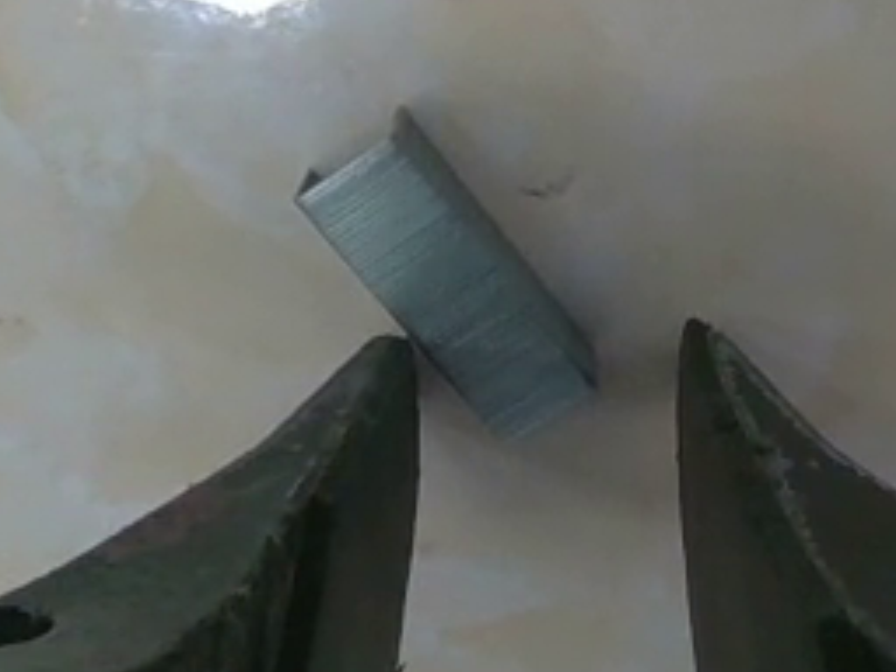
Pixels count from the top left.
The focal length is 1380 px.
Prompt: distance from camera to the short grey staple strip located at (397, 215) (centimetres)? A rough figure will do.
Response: 14 centimetres

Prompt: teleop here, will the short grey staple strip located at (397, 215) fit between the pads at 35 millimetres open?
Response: yes

